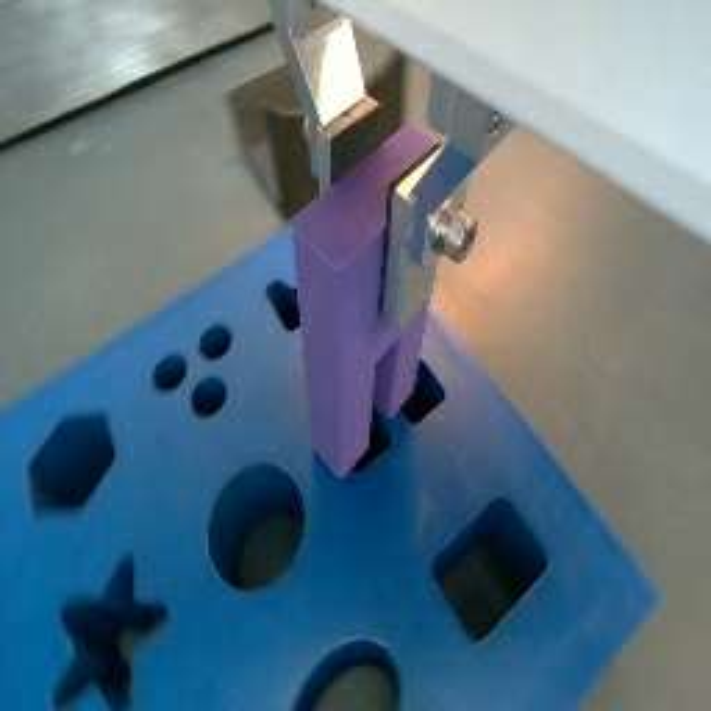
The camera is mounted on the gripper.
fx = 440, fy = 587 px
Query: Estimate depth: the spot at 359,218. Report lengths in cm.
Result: 12.3 cm, roughly.
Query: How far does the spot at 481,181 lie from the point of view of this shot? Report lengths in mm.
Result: Approximately 360 mm.
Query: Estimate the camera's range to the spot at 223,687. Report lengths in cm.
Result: It's roughly 16.3 cm from the lens.
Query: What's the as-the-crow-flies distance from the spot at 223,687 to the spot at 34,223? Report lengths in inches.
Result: Estimated: 13.8 in.
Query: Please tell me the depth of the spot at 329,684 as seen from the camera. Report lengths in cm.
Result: It's about 19.7 cm away.
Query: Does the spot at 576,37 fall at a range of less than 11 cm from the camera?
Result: Yes.
